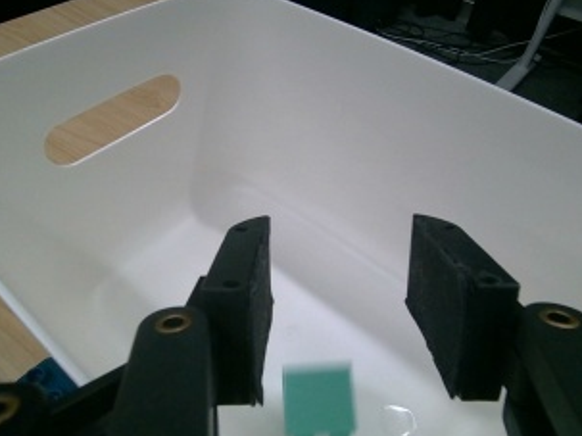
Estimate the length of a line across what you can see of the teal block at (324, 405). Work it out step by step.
Physical span ~ 3.7 cm
Opposite edges: (284, 408), (351, 404)
Span in the image = sqrt((351 - 284)**2 + (408 - 404)**2) = 67 px
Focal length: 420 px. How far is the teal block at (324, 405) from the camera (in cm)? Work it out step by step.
Depth = focal length * physical span / span in the image = 420 * 3.7 / 67 = 23.2 cm
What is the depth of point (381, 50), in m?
0.21
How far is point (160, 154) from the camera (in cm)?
26.0
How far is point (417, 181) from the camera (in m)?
0.23
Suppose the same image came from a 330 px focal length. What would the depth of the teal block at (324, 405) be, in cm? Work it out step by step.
Depth = focal length * physical span / span in the image = 330 * 3.7 / 67 = 18.2 cm
